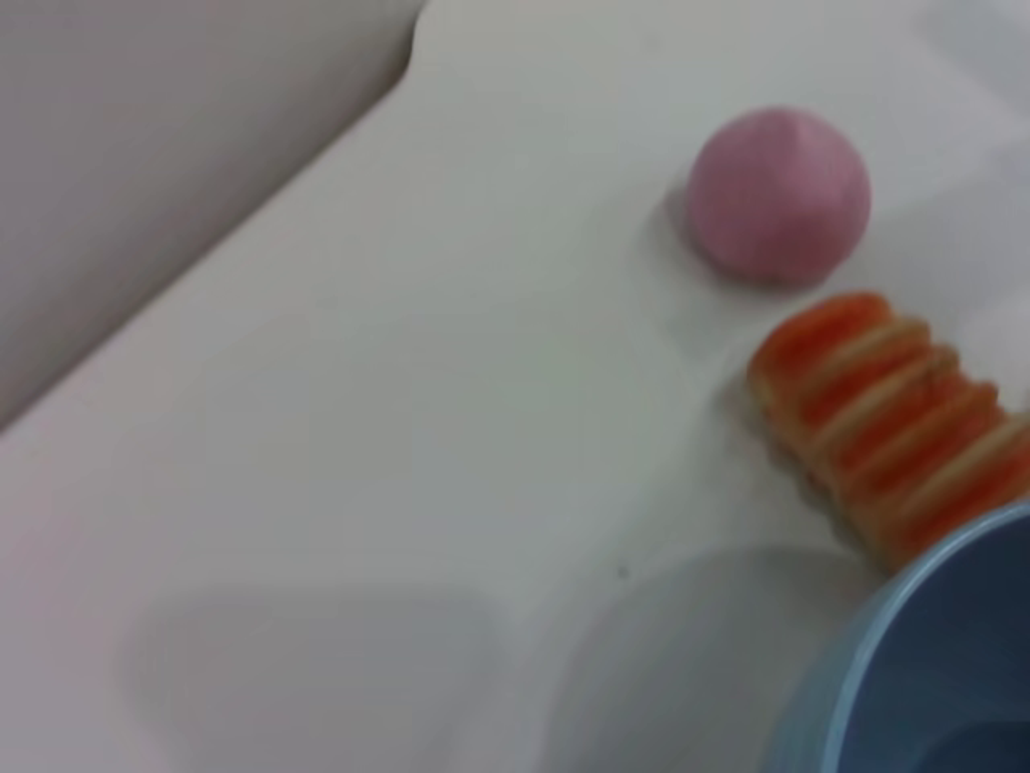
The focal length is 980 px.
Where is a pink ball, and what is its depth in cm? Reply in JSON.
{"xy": [779, 195], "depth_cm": 33.7}
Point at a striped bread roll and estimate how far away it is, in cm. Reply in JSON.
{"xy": [895, 422], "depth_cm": 29.4}
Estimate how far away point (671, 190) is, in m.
0.391
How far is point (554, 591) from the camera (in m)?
0.301
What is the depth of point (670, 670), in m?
0.289
